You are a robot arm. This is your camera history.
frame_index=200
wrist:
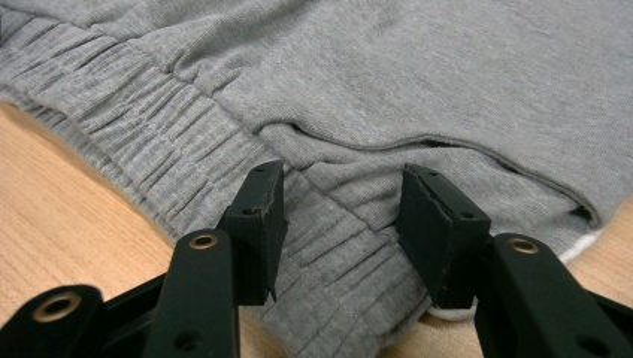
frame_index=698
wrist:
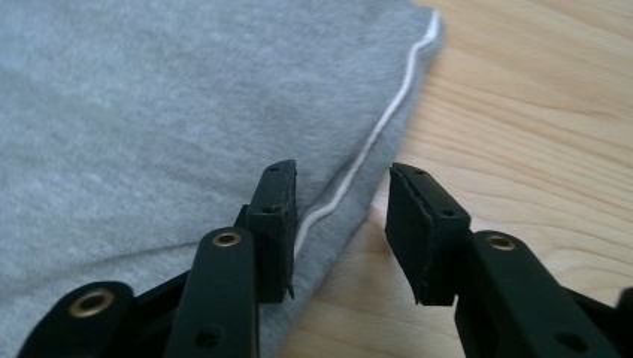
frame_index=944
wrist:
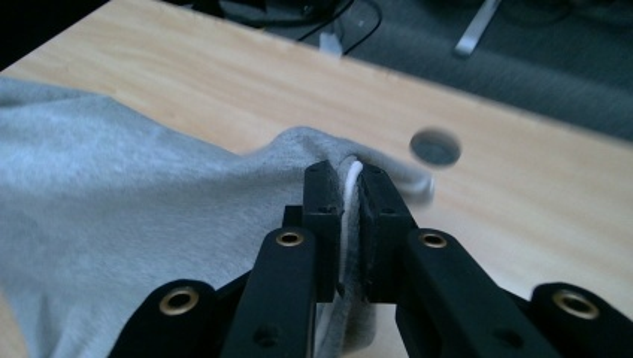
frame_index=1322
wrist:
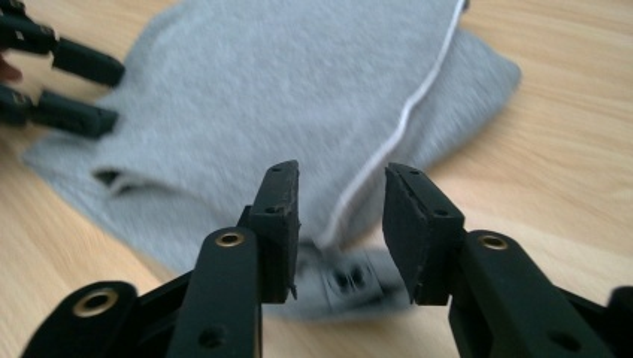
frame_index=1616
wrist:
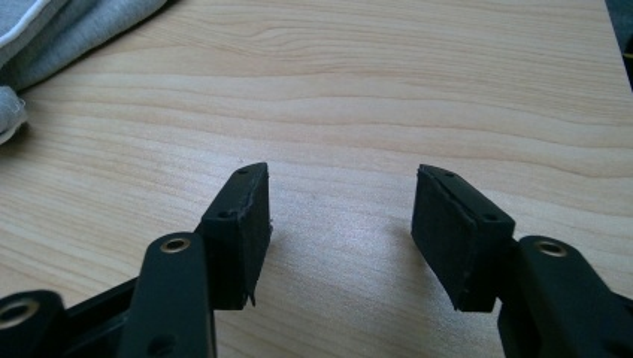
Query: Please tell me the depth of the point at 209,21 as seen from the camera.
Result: 7.1 inches
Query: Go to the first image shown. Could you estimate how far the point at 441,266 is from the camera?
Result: 2.9 inches
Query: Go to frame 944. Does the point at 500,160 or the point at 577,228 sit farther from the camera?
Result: The point at 500,160
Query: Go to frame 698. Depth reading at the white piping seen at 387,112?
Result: 4.7 inches
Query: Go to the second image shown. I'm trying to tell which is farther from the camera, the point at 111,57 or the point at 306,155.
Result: The point at 111,57
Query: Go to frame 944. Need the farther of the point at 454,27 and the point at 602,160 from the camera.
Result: The point at 454,27
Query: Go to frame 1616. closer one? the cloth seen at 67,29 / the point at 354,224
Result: The point at 354,224
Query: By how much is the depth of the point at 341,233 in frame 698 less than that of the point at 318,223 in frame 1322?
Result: 1.6 inches
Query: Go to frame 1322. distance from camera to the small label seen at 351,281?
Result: 4.6 inches
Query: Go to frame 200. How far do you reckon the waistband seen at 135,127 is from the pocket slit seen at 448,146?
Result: 4.5 inches
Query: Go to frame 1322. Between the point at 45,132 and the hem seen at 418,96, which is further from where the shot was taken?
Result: The point at 45,132
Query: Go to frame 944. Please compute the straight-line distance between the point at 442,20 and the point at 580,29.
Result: 22.9 inches
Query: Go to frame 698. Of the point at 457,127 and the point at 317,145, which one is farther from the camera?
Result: The point at 457,127
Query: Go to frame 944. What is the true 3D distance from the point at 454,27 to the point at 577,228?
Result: 58.0 inches
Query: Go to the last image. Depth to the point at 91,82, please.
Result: 6.2 inches
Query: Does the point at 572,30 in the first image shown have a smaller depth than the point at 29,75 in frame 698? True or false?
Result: False
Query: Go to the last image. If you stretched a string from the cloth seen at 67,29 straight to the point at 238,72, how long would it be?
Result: 3.4 inches
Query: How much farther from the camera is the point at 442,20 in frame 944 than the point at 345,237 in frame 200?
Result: 55.7 inches
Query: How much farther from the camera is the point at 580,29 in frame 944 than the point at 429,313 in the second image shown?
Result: 51.7 inches
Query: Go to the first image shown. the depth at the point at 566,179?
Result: 4.0 inches
